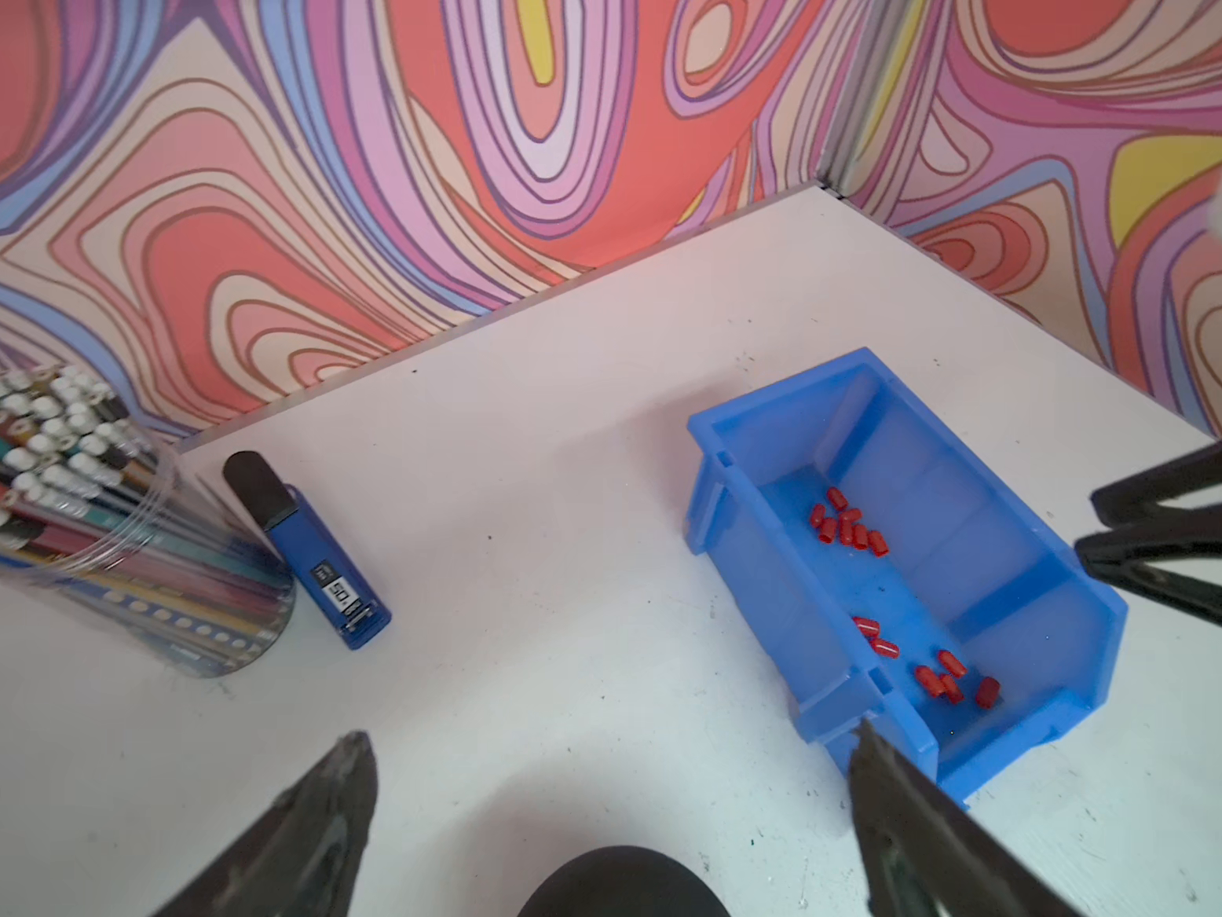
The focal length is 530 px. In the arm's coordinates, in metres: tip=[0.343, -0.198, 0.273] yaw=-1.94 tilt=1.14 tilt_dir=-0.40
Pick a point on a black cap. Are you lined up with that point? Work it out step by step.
Black cap: pixel (250, 476)
Spot straight below the gripper: (586, 852)
Offset right in the image ≈ -0.238 m
Offset up in the image ≈ 0.204 m
Image right, in the arm's axes = (cos(yaw), sin(yaw)) = (cos(-1.94), sin(-1.94)) = (-0.361, -0.933)
Image up, in the arm's axes = (-sin(yaw), cos(yaw)) = (0.933, -0.361)
Move = offset right × image right + offset up × image up = -0.238 × (-0.361, -0.933) + 0.204 × (0.933, -0.361) = (0.276, 0.148) m
Goal = tip + move = (0.343, -0.198) + (0.276, 0.148) = (0.619, -0.050) m
Length of the move = √(0.276² + 0.148²) = 0.313 m
Lined up (within 0.02 m)? 0.313 ≥ 0.02, so no
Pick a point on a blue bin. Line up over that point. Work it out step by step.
Blue bin: pixel (977, 587)
Spot straight below the gripper: (586, 852)
Offset right in the image ≈ 0.255 m
Offset up in the image ≈ 0.135 m
Image right, in the arm's axes = (cos(yaw), sin(yaw)) = (cos(-1.94), sin(-1.94)) = (-0.361, -0.933)
Image up, in the arm's axes = (-sin(yaw), cos(yaw)) = (0.933, -0.361)
Move = offset right × image right + offset up × image up = 0.255 × (-0.361, -0.933) + 0.135 × (0.933, -0.361) = (0.034, -0.287) m
Goal = tip + move = (0.343, -0.198) + (0.034, -0.287) = (0.377, -0.485) m
Length of the move = √(0.034² + (-0.287)²) = 0.289 m
Lined up before moving (within 0.02 m)? 0.289 ≥ 0.02, so no
